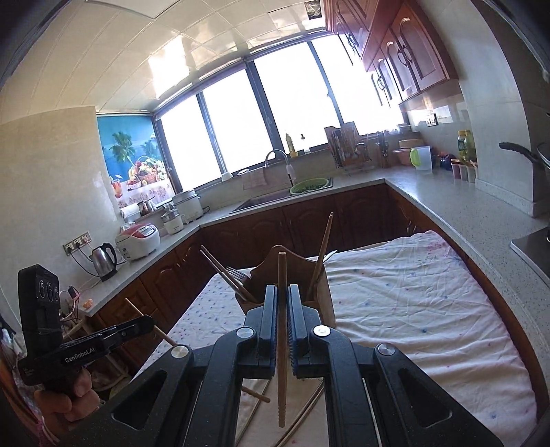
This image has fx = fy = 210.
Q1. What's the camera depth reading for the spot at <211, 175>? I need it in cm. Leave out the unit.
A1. 223

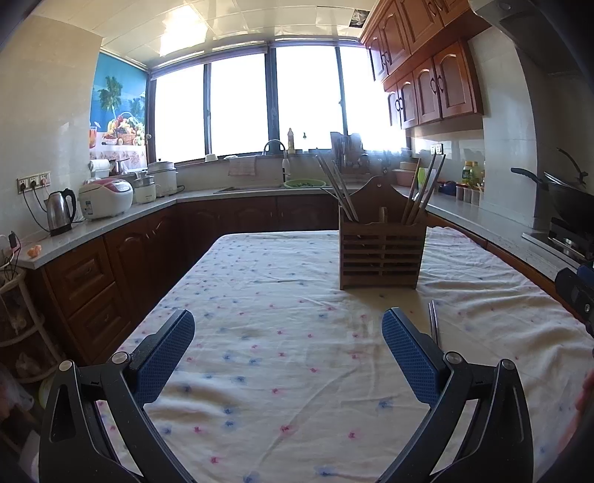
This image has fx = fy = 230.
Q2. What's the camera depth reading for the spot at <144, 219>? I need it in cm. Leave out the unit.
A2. 111

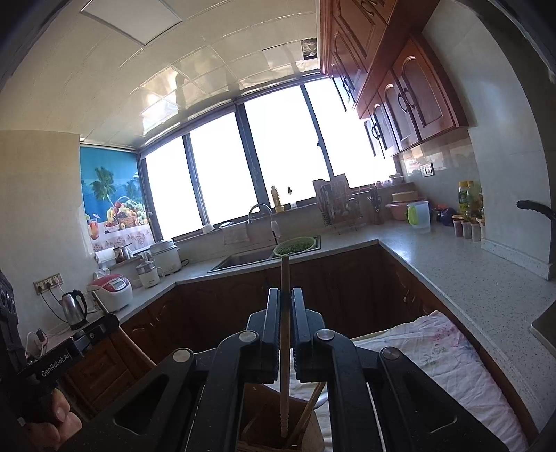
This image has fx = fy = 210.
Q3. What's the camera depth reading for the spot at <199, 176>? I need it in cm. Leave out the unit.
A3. 203

